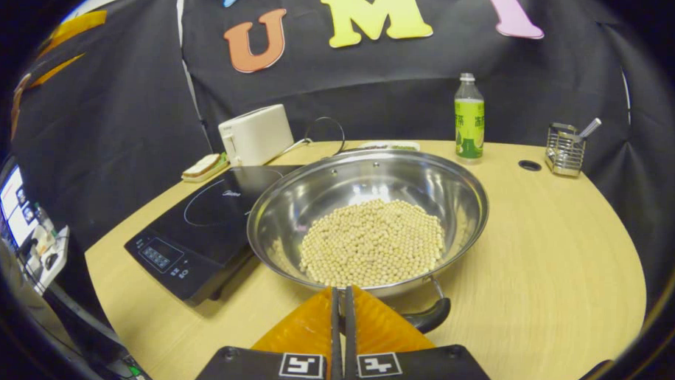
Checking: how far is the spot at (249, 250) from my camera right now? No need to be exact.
Approx. 27 centimeters
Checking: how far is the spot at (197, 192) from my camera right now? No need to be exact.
Approx. 44 centimeters
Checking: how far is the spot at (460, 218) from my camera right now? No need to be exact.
Approx. 24 centimeters
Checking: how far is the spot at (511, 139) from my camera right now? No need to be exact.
Approx. 59 centimeters
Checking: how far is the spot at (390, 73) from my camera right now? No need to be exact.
Approx. 66 centimeters
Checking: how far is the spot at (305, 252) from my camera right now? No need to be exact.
Approx. 27 centimeters
